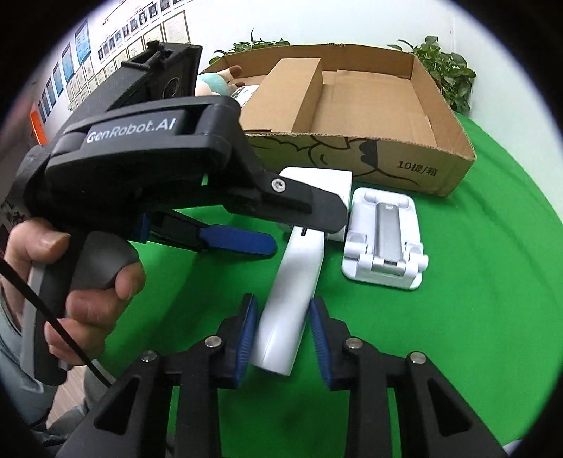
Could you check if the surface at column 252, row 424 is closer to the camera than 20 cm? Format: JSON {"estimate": true}
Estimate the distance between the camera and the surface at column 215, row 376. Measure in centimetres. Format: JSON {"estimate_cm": 6.4}
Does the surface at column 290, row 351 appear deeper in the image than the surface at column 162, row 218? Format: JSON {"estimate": false}
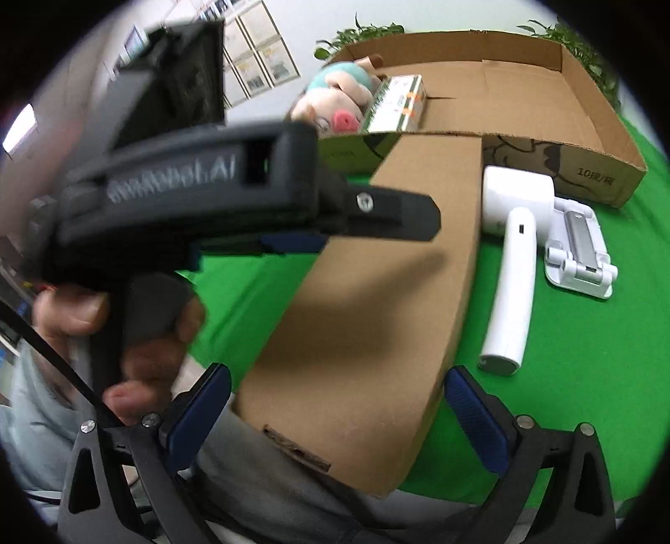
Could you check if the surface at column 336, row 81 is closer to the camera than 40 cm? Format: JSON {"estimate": true}
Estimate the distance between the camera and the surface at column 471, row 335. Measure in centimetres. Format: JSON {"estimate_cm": 15.0}
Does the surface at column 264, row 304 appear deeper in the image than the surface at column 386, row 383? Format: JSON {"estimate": true}
